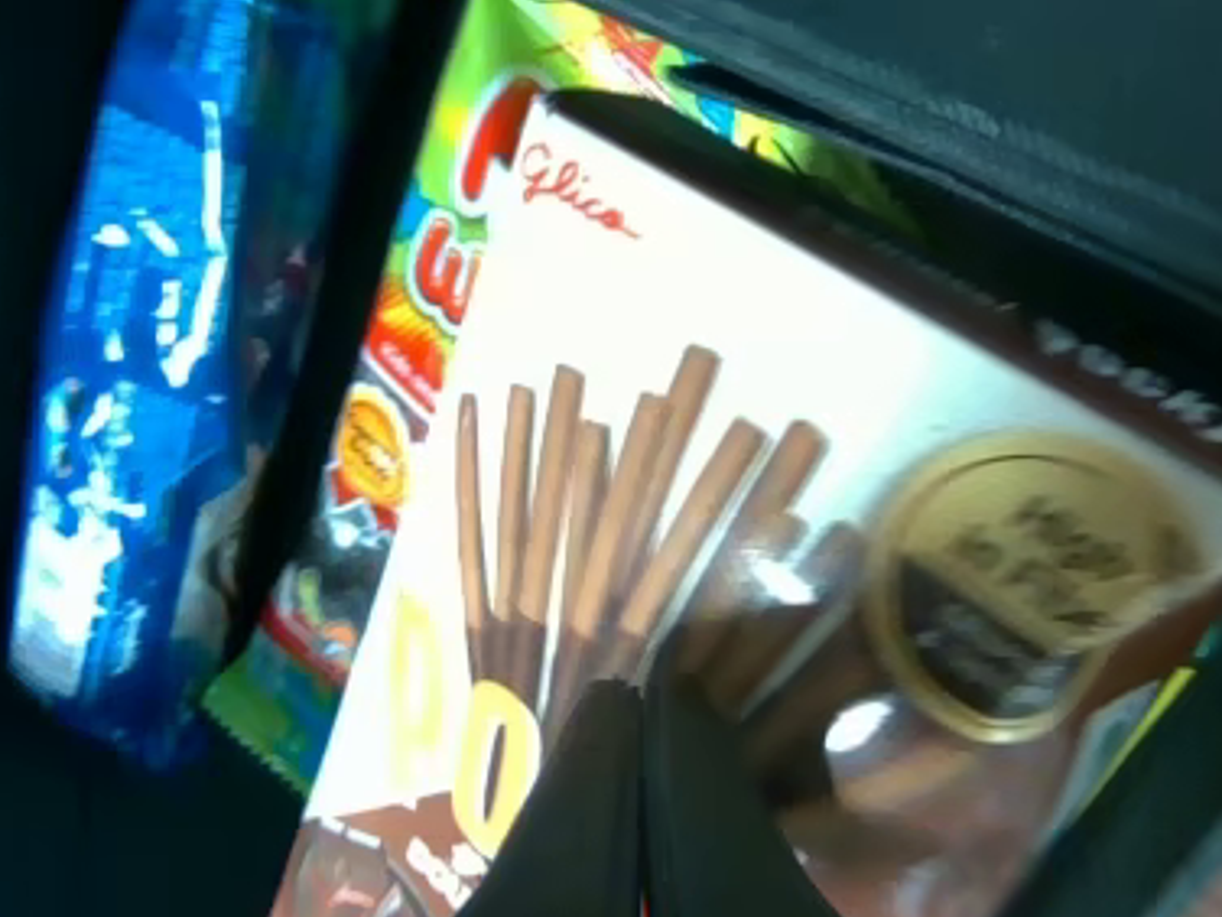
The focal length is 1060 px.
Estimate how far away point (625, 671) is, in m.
0.10
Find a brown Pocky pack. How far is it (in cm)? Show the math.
Position in the image: (778, 499)
Endpoints: (404, 522), (1120, 747)
Size in the image = √((1120 − 404)² + (747 − 522)²) = 751 px
Real size ≈ 7.3 cm
Depth = focal length × real size / size in the image = 1060 × 7.3 / 751 = 10.3 cm
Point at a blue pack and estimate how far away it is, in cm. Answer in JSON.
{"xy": [258, 17], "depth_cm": 15.8}
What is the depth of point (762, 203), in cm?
9.2
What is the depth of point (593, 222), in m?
0.10
